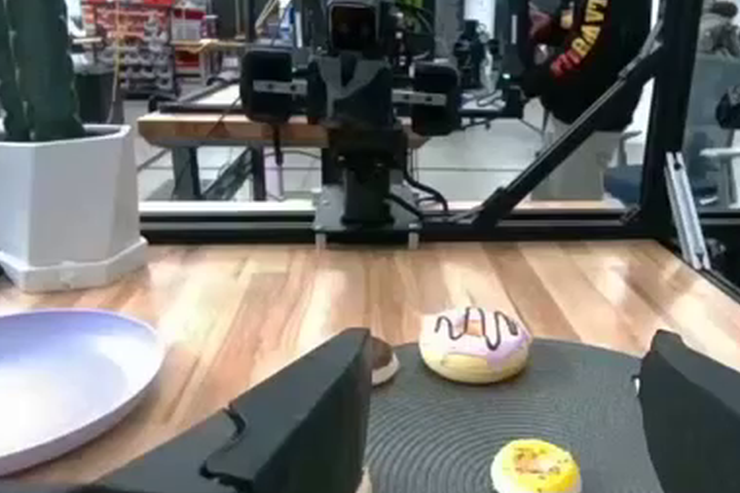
[request] How far should the end effector advance along its axis to be level with the small yellow donut at x=536, y=472?
[reply] around 18.0 cm
[request] Tell me how to nudge the arm so it's aiming right at the small yellow donut at x=536, y=472.
[reply] right 3.0 cm; down 16.8 cm
